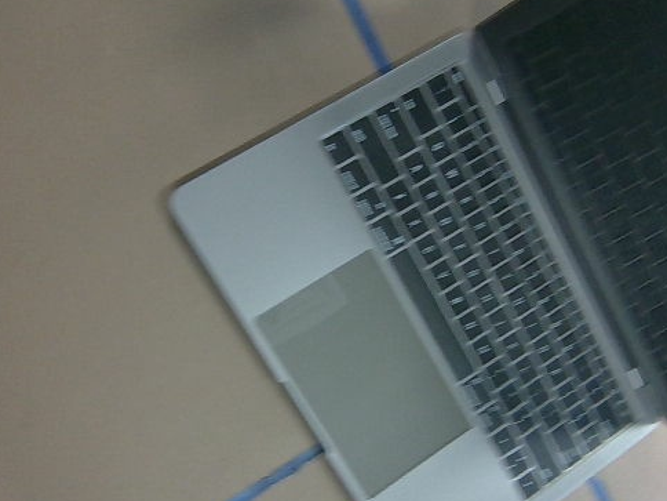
> What's the depth to the spot at x=33, y=4 (m)?
Around 0.349 m.
> Which is nearest the camera out of the spot at x=562, y=193 and the spot at x=68, y=282?
The spot at x=68, y=282 is nearer.
> From where this photo was taken, how far away is the spot at x=261, y=387 (m)?
About 0.385 m from the camera.
> depth of the spot at x=470, y=454
I need it in m.
Close to 0.416 m.
> What's the depth to the spot at x=94, y=91 (m)?
0.358 m from the camera.
> Depth to the spot at x=72, y=207, please. I need it in m.
Somewhere near 0.357 m.
